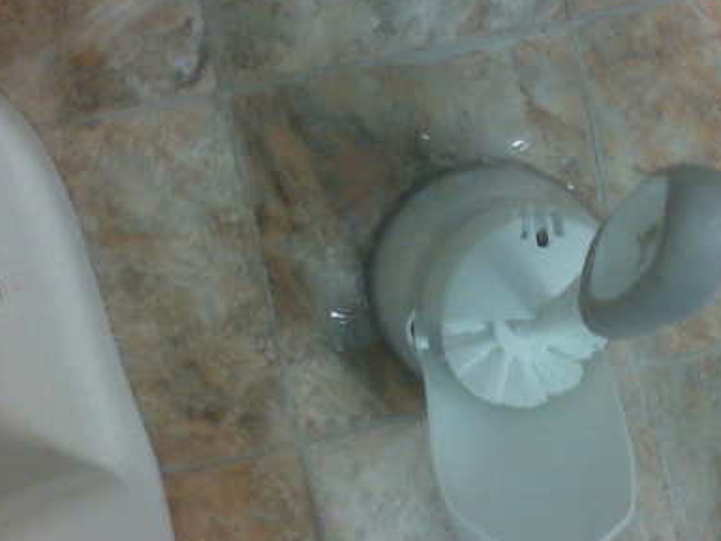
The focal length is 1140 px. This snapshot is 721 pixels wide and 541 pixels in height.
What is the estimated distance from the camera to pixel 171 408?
64.3cm

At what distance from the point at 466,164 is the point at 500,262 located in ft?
0.575

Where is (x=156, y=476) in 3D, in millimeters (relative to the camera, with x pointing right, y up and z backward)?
(-111, -112, -643)

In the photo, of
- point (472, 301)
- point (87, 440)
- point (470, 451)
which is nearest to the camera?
point (472, 301)

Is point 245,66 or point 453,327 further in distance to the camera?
point 245,66

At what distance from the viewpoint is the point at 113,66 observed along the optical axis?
62.8 cm

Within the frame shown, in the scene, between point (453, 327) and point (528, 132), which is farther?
point (528, 132)

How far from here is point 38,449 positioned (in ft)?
2.051

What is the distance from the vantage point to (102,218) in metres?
0.636

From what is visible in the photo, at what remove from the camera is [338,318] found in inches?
25.08

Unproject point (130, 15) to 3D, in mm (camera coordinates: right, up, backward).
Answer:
(-124, 138, -626)

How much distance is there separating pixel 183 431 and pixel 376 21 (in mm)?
250

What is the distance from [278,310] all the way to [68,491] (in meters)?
0.140

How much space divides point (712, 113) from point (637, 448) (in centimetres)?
19.3

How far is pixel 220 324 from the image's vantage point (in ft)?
2.095

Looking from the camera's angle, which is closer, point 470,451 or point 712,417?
point 470,451

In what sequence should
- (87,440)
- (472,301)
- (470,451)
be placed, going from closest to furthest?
(472,301) < (470,451) < (87,440)

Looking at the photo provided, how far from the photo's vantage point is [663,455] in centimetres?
63.9

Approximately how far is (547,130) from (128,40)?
0.769 ft

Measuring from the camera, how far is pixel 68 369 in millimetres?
626

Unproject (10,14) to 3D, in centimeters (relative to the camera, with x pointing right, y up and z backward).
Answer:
(-18.7, 13.8, -62.6)

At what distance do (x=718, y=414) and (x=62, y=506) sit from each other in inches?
13.89

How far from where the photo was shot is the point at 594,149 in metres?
0.629
